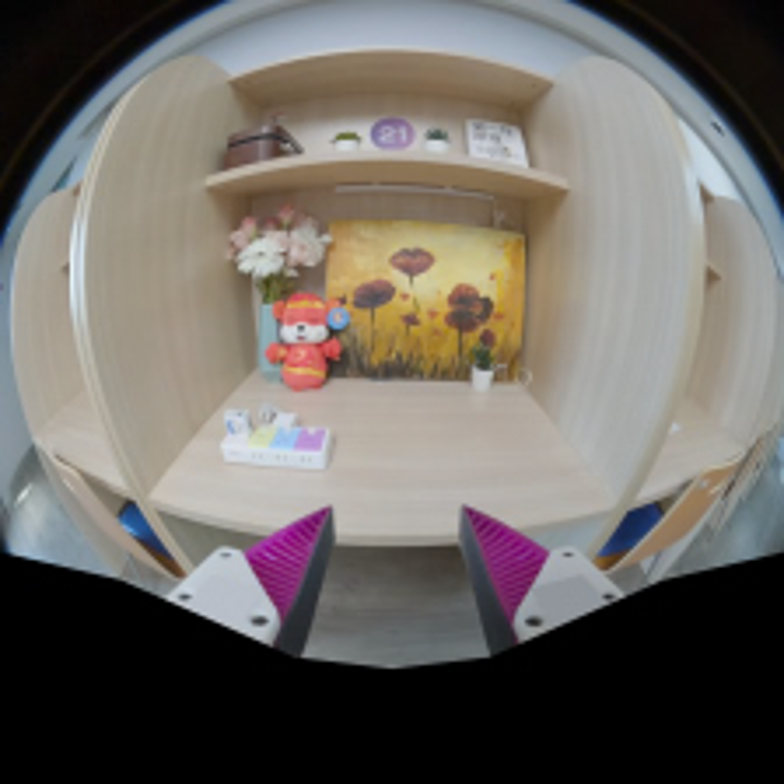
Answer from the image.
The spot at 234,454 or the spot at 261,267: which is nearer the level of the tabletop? spot at 234,454
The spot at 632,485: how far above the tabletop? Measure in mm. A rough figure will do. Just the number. 44
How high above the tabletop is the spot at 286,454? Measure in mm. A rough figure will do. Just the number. 30
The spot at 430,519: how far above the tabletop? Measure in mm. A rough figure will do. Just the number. 0
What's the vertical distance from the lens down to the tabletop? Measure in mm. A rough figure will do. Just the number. 321
